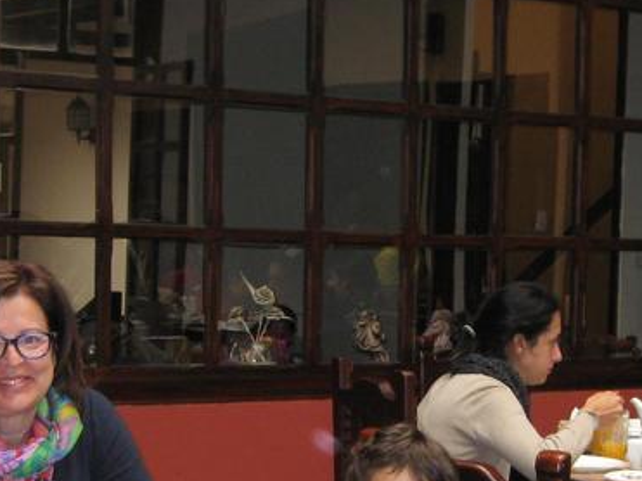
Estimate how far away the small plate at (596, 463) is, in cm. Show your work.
Endpoints: (573, 462), (627, 466)
Actual size ≈ 13.5 cm
Apparent size = √((627 - 573)² + (466 - 462)²) = 54 px
Focal length ≈ 1810 px
Depth = focal length · actual size / apparent size = 1810 · 13.5 / 54 = 452.5 cm
